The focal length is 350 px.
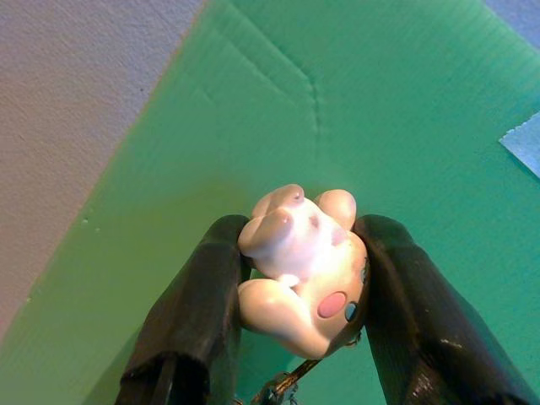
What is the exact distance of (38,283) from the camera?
0.485ft

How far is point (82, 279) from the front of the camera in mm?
138

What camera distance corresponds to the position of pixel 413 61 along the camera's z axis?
3.44 inches

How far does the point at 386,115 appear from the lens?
9.3 centimetres

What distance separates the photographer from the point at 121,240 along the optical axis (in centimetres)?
12.7

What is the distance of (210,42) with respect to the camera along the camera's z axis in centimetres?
9.8

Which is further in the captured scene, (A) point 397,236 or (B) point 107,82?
(B) point 107,82

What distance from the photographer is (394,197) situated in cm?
9.8

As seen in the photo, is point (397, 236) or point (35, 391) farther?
point (35, 391)

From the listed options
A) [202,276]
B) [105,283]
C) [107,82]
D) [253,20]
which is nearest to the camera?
[202,276]

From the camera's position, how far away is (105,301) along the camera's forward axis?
0.138 m

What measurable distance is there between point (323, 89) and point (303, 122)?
10mm

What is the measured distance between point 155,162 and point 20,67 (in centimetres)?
6.2

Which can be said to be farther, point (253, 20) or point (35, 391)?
point (35, 391)

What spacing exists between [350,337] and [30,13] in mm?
142

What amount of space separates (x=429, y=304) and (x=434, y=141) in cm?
4.8

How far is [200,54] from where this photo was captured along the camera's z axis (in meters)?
0.100

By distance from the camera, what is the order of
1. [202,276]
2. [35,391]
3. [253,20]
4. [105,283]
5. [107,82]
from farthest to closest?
1. [35,391]
2. [105,283]
3. [107,82]
4. [253,20]
5. [202,276]

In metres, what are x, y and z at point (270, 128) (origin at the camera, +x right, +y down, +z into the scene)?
(-0.001, -0.022, 0.101)

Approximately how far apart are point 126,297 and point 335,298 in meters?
0.092

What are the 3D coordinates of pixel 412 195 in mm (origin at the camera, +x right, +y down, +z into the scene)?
(39, -2, 97)

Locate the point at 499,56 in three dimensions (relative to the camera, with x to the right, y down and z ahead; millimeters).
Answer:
(55, -36, 83)
